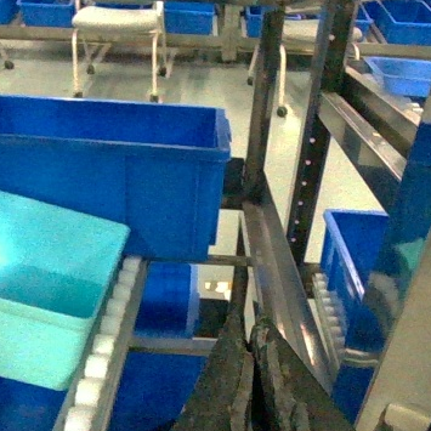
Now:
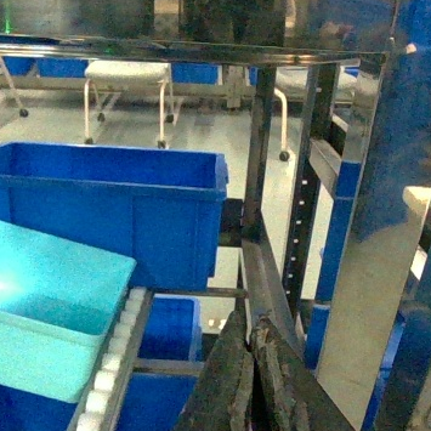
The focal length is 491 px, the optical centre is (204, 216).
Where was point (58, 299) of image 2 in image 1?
[44, 269]
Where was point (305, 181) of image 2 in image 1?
[313, 139]
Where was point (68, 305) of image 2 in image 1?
[55, 276]
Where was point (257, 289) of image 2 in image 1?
[261, 256]
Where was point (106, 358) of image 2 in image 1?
[98, 340]
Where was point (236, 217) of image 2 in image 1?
[236, 178]
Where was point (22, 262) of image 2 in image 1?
[3, 230]
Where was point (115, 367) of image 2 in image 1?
[108, 350]
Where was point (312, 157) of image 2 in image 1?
[323, 112]
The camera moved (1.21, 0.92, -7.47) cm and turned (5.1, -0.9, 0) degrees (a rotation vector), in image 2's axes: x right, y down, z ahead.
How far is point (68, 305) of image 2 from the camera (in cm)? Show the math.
Match in image 1: (55, 276)
Lens distortion: small
Corrected for the turn = (55, 276) rotated by (-5.1, 0.9, 0) degrees = (61, 321)
Parallax in y = 321 - 305 = 16 px
Pixels from centre = 321 - 216 = 105 px
Depth = (focal length * move down - pixels from centre * move ahead) / parallax = (491 * 0.92 - 105 * (-7.47)) / 16 = (451.72 - (-784.35)) / 16 = 1236.07 / 16 = 77.3 cm
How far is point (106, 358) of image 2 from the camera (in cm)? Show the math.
Match in image 1: (98, 340)
Lens distortion: small
Corrected for the turn = (98, 340) rotated by (-5.1, 0.9, 0) degrees = (103, 387)
Parallax in y = 387 - 358 = 29 px
Pixels from centre = 387 - 216 = 171 px
Depth = (focal length * move down - pixels from centre * move ahead) / parallax = (491 * 0.92 - 171 * (-7.47)) / 29 = (451.72 - (-1277.37)) / 29 = 1729.09 / 29 = 59.6 cm
